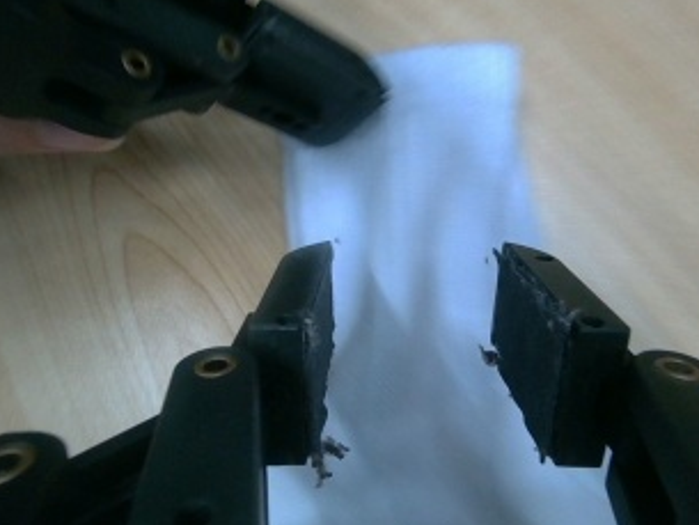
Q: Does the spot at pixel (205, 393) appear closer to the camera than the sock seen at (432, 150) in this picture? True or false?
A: True.
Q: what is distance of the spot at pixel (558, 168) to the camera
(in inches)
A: 5.8
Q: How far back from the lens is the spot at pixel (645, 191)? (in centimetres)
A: 14.2
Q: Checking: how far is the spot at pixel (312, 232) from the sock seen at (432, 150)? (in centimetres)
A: 4.2
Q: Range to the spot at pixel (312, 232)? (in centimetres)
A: 14.6
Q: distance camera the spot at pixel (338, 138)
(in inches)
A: 5.6
